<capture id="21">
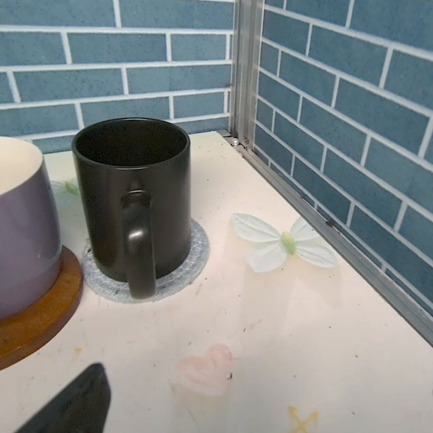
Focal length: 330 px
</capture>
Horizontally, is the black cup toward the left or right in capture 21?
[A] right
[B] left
[B] left
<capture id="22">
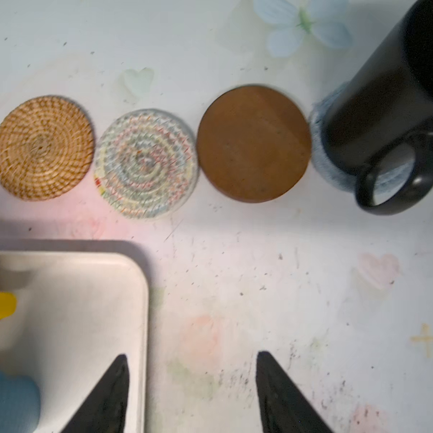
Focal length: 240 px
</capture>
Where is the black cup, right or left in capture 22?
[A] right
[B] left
[A] right
